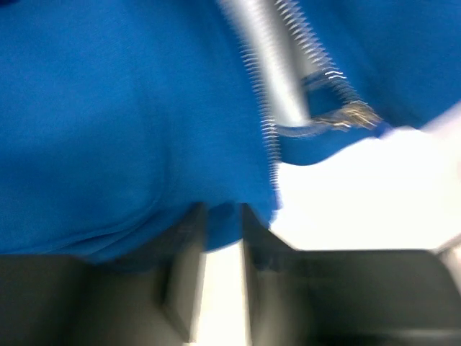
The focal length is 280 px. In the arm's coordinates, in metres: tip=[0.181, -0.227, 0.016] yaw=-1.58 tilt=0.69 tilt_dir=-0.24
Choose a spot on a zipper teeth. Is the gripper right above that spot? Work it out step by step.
Zipper teeth: pixel (295, 19)
Going straight down, the gripper lands at: (218, 201)
Error right in the image ≈ 0.030 m
Error up in the image ≈ 0.087 m
Image right, in the arm's axes = (cos(yaw), sin(yaw)) = (cos(-1.58), sin(-1.58)) = (-0.009, -1.000)
Image up, in the arm's axes = (-sin(yaw), cos(yaw)) = (1.000, -0.009)
Move = error right × image right + error up × image up = 0.030 × (-0.009, -1.000) + 0.087 × (1.000, -0.009) = (0.087, -0.031) m
Goal = tip + move = (0.181, -0.227) + (0.087, -0.031) = (0.268, -0.258) m
Length of the move = √(0.087² + (-0.031)²) = 0.092 m
Lined up (within 0.02 m)? 0.092 ≥ 0.02, so no
